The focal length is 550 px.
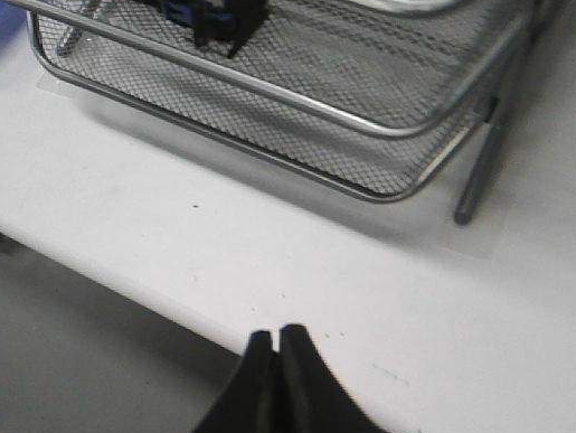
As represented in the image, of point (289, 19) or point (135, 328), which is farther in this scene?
point (135, 328)

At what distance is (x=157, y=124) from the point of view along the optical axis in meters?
0.35

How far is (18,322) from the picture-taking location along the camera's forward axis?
1154 mm

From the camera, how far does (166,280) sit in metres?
0.31

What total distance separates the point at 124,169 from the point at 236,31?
146mm

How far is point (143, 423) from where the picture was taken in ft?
3.39

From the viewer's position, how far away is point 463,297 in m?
0.29

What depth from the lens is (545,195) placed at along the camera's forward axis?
0.30 meters

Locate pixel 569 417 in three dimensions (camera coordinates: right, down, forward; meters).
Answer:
(0.131, 0.094, 0.261)

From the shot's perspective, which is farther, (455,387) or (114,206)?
(114,206)

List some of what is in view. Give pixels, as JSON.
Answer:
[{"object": "rack", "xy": [367, 101]}]

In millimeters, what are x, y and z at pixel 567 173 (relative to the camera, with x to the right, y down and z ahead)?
(152, -23, 306)

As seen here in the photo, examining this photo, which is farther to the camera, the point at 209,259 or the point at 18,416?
the point at 18,416

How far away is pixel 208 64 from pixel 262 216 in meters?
0.11

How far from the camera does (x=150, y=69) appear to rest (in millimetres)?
349

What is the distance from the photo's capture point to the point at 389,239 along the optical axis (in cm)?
30.4

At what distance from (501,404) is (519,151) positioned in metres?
0.14

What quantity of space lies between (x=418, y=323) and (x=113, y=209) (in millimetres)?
188
